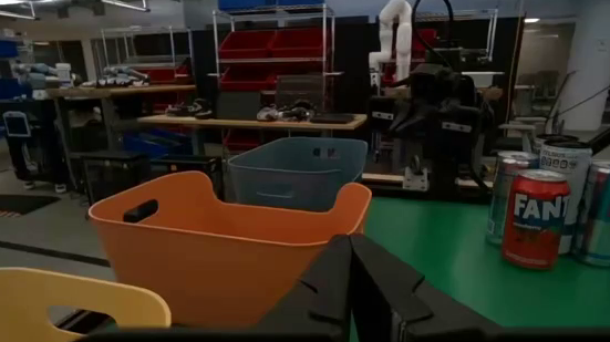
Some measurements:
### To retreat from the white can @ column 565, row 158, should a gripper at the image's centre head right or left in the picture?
left

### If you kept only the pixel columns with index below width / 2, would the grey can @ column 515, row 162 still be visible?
no

